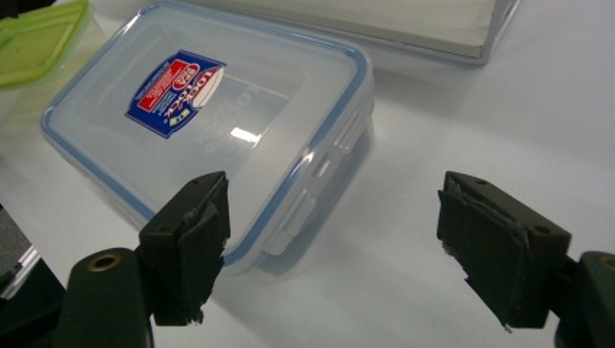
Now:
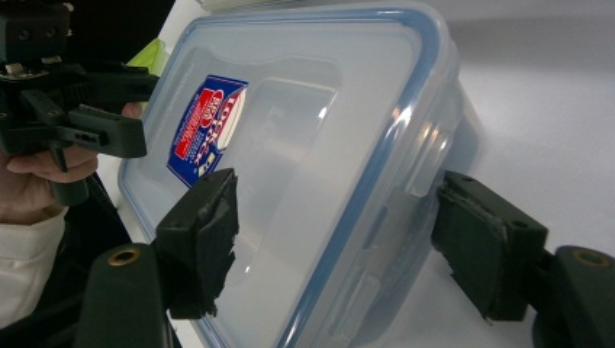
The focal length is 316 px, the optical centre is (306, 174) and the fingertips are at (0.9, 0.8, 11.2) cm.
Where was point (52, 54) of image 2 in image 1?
out of view
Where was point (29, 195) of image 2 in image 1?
out of view
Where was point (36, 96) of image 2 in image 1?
out of view
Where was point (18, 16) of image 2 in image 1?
out of view
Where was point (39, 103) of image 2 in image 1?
out of view
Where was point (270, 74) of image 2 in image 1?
[245, 63]
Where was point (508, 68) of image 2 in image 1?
[393, 101]
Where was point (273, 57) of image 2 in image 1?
[249, 51]
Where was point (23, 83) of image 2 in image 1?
out of view
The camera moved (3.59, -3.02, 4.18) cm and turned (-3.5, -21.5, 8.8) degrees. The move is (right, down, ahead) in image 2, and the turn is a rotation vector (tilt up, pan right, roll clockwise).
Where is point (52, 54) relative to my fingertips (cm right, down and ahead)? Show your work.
In image 1: out of view, so can't triangulate
Estimated depth ≈ 22.3 cm
Right of the camera ≈ -18.1 cm
Down from the camera ≈ -8.6 cm
Offset = (right, down, depth) − fingertips = (-18.1, -8.6, 22.3) − (0.9, 0.8, 11.2) = (-19.0, -9.4, 11.1) cm
Would the fingertips close on that exact spot? no
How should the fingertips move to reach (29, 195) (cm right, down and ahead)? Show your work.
In image 1: out of view, so can't triangulate
Estimated depth ≈ 24.5 cm
Right of the camera ≈ -21.7 cm
Down from the camera ≈ 1.6 cm
Offset = (right, down, depth) − fingertips = (-21.7, 1.6, 24.5) − (0.9, 0.8, 11.2) = (-22.6, 0.8, 13.3) cm
Would the fingertips close on that exact spot? no
